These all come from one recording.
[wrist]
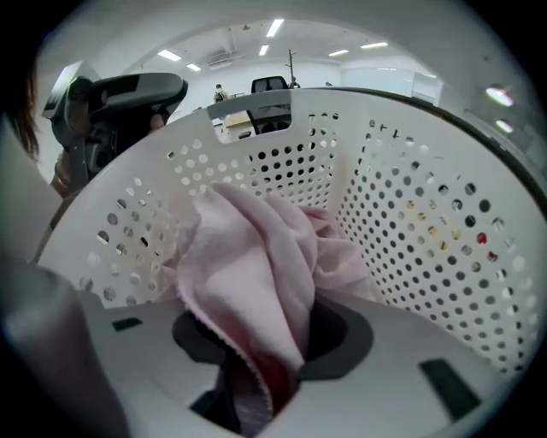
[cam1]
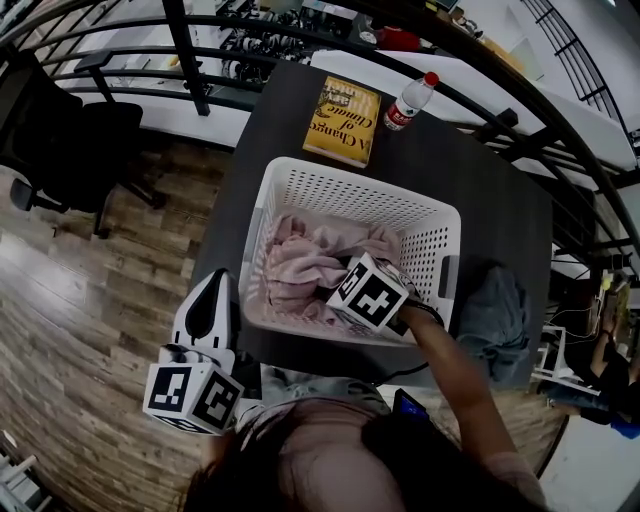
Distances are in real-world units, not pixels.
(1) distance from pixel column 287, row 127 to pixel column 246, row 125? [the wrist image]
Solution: Approximately 41.5 centimetres.
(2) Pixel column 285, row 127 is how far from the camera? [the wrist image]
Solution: Approximately 111.9 centimetres.
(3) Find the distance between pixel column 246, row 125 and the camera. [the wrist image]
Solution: Approximately 111.8 centimetres.
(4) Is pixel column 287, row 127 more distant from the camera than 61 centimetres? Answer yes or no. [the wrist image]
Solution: Yes.
